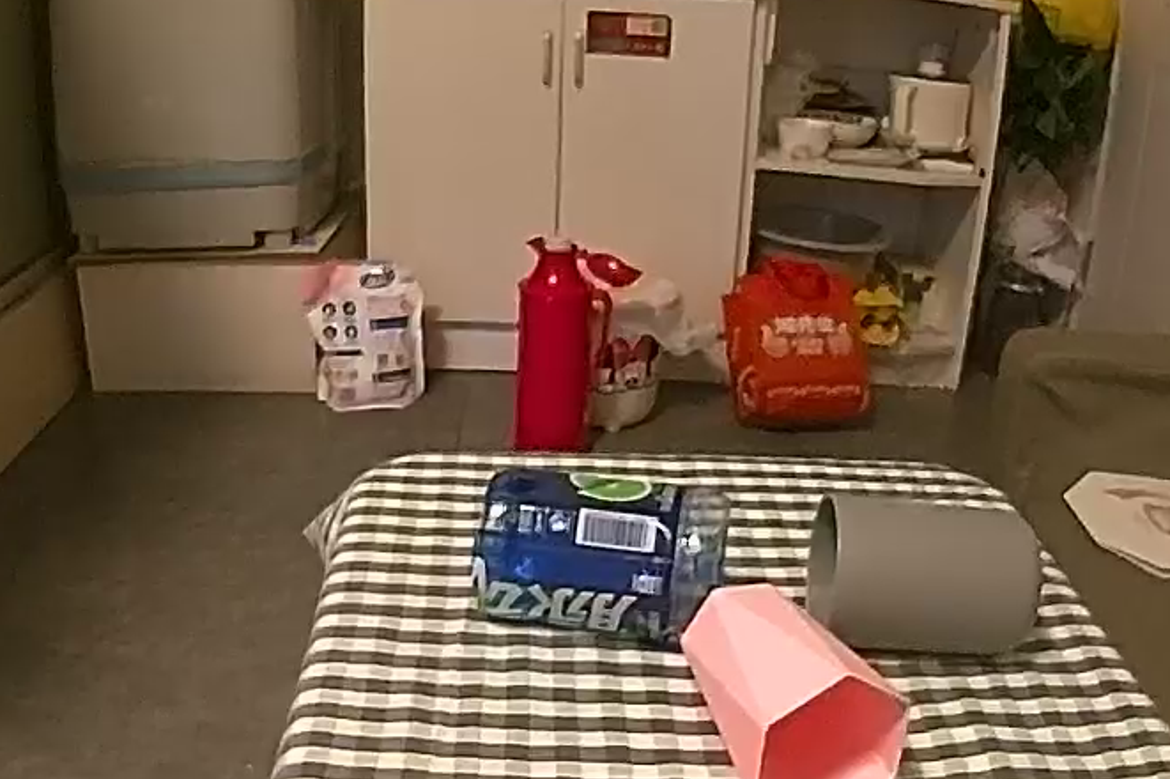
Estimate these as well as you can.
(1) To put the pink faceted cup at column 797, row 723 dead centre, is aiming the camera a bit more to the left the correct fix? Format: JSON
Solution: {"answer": "no"}
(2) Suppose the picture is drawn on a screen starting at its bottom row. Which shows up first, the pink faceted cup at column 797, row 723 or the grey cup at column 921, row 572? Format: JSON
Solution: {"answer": "the pink faceted cup"}
